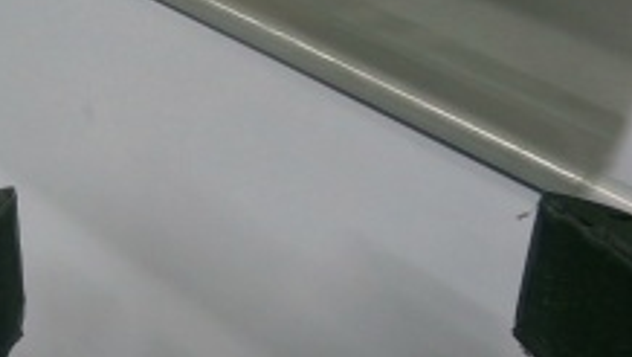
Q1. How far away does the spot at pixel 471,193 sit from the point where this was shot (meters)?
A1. 0.176 meters or so.

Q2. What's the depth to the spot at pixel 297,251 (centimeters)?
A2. About 15.2 centimeters.

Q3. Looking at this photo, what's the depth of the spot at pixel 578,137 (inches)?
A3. About 7.8 inches from the camera.

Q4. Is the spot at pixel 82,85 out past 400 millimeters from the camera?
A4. no

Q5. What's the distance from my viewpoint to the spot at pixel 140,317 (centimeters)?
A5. Approximately 13.1 centimeters.

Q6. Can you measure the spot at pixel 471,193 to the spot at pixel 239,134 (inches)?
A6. Estimated: 2.5 inches.

